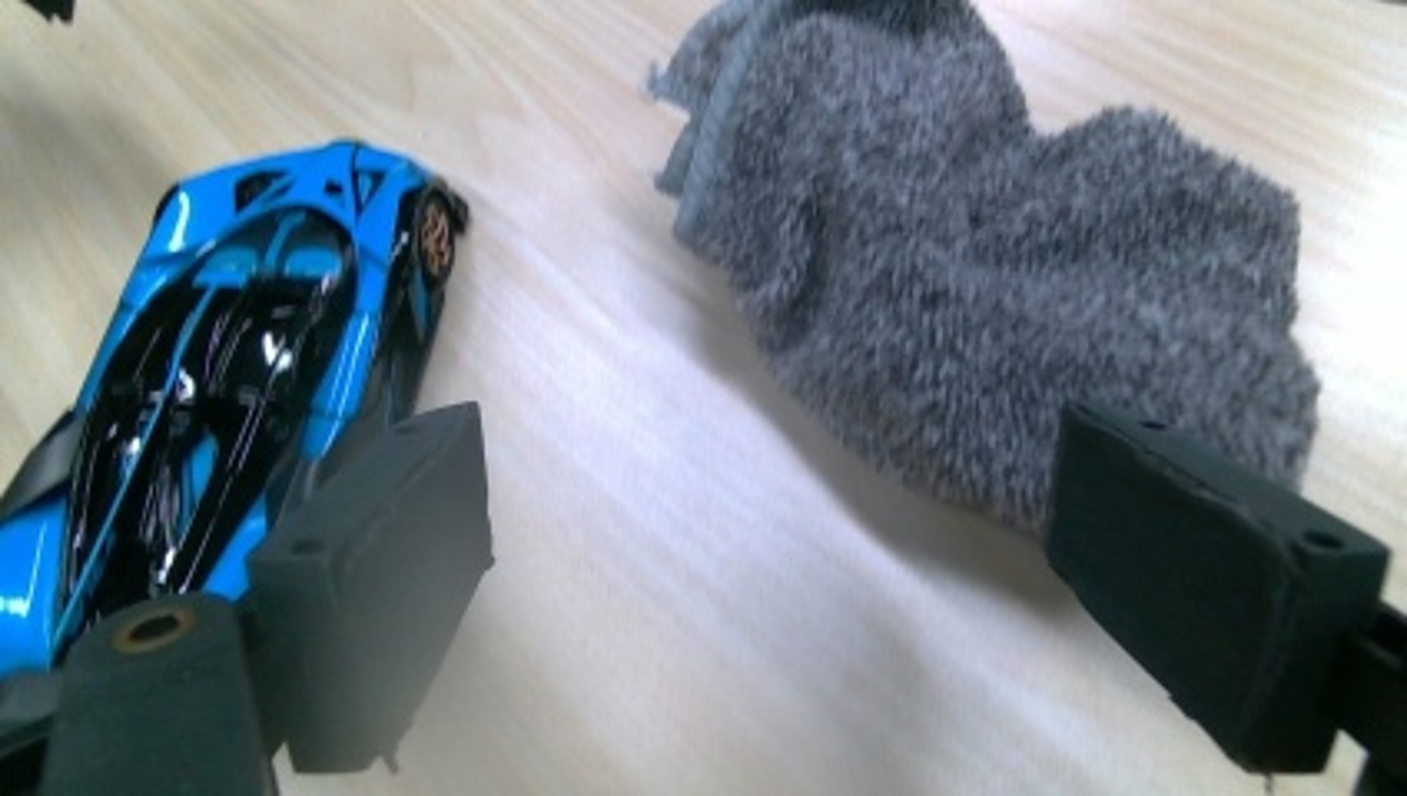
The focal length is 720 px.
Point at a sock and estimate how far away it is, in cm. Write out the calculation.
Position in the image: (997, 283)
Edge pixels: (648, 73), (1307, 459)
Size in the image = sqrt((1307 - 648)**2 + (459 - 73)**2) = 764 px
Real size ~ 15.6 cm
Depth = focal length * real size / size in the image = 720 * 15.6 / 764 = 14.7 cm
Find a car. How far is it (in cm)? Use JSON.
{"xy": [250, 363], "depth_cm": 14.5}
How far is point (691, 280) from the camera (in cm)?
18.9
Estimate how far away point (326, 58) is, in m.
0.238
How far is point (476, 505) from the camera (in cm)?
9.0
